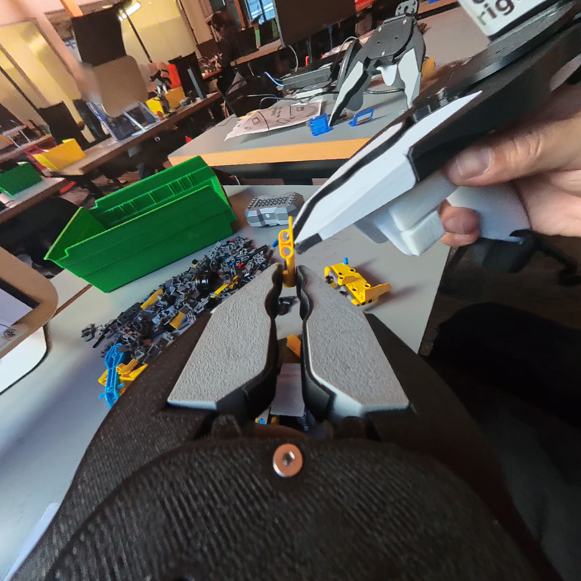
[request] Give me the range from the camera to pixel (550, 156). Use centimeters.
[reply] roughly 10.7 centimeters
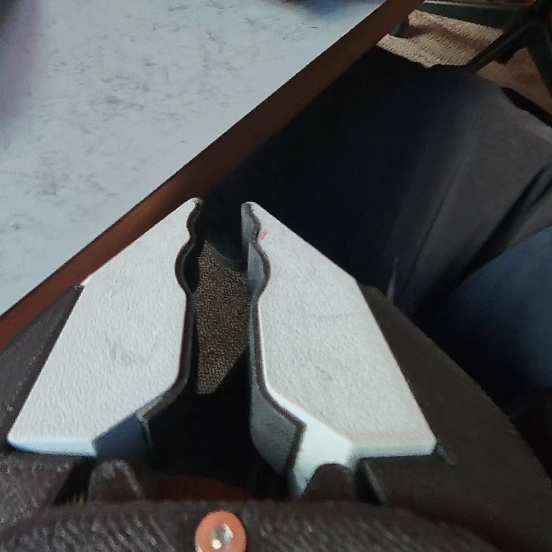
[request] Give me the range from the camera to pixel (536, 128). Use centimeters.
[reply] roughly 28.4 centimeters
